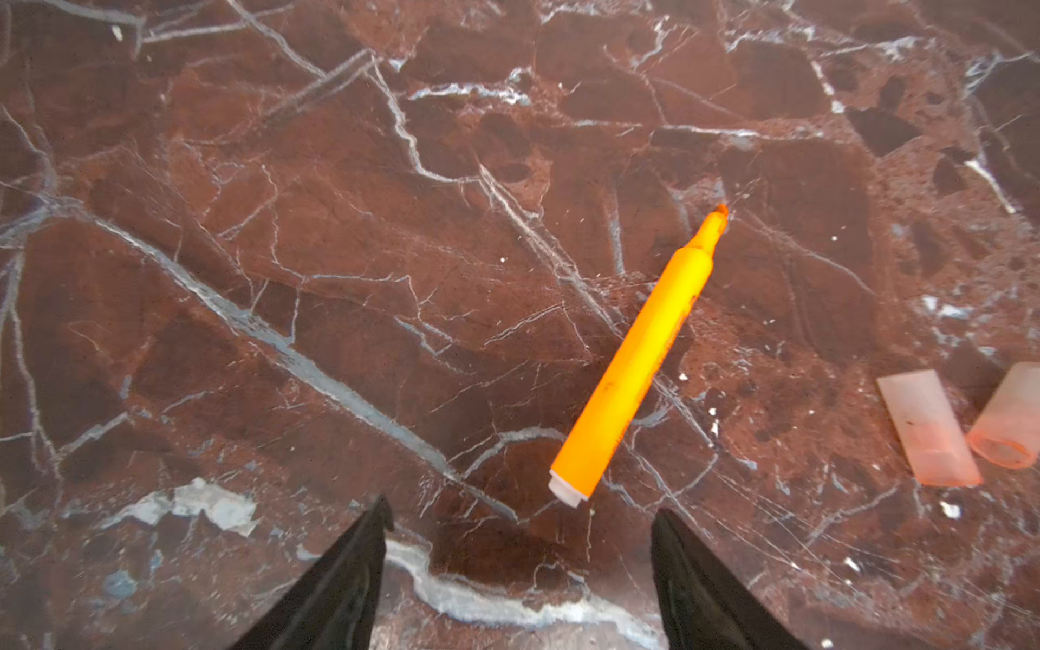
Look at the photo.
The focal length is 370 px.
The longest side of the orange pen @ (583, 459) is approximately 12.4 cm.
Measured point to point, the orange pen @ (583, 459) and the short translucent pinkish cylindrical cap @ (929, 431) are 12.1 cm apart.
